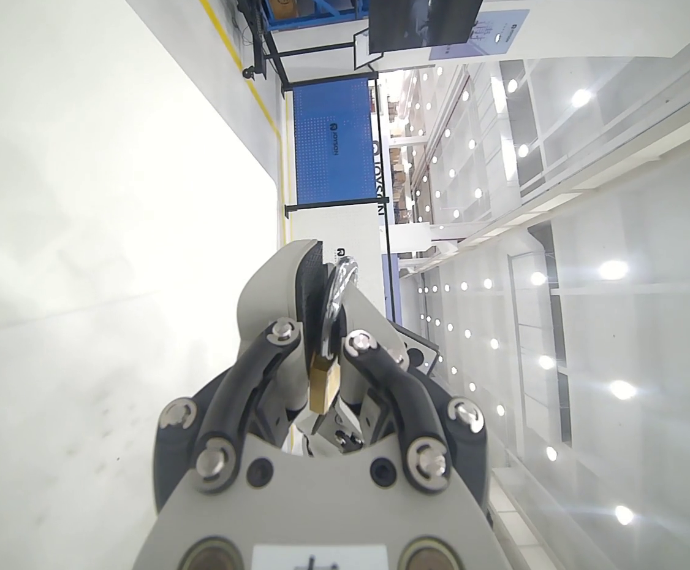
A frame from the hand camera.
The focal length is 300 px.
> From where this photo was taken, how far away is the point at [509, 373], in metres? No need to be exact. Format: JSON
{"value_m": 7.2}
> From where the camera sits, does the point at [515, 252] lie nearer than the point at [230, 49]? Format: JSON
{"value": false}
> When you look at this photo, can you tell me which of the two, the point at [413, 81] or the point at [333, 137], is positioned farther away from the camera that took it? Format: JSON
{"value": "point at [413, 81]"}
